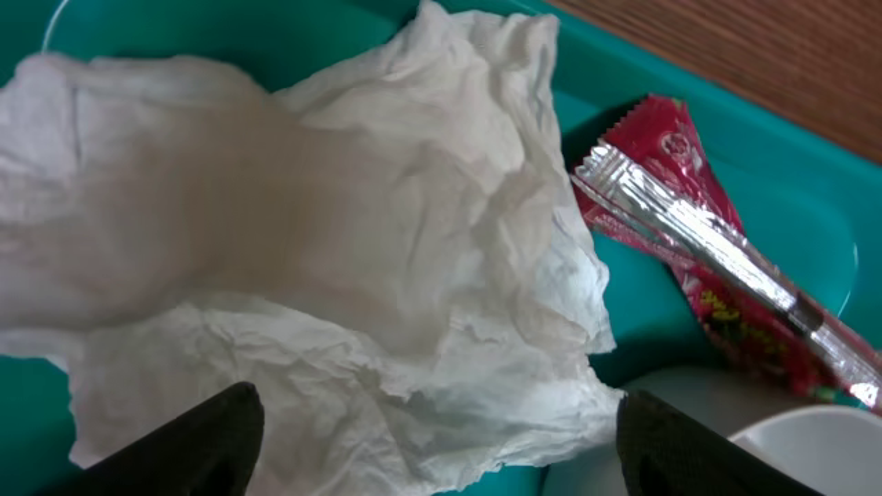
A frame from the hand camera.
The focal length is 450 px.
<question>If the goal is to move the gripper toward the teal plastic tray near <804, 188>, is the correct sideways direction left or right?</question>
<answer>right</answer>
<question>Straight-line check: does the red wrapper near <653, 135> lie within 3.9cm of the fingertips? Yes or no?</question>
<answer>no</answer>
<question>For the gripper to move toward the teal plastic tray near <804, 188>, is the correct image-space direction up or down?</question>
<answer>up</answer>
